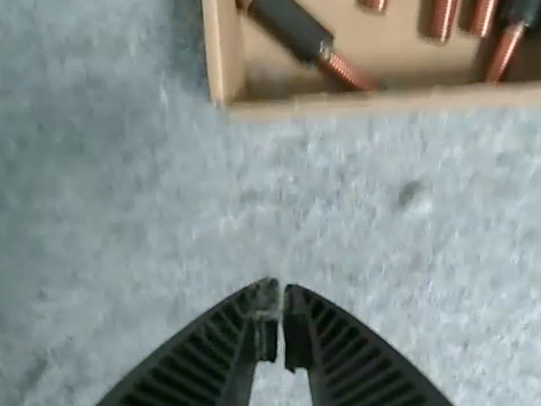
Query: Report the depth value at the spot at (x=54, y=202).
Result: 23.8 centimeters
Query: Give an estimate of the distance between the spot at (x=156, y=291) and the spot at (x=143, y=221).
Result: 3.1 centimeters
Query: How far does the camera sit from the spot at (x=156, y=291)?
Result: 23.5 centimeters
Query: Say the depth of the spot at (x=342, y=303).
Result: 22.8 centimeters
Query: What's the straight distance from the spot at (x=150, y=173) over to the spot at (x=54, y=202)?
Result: 4.4 centimeters
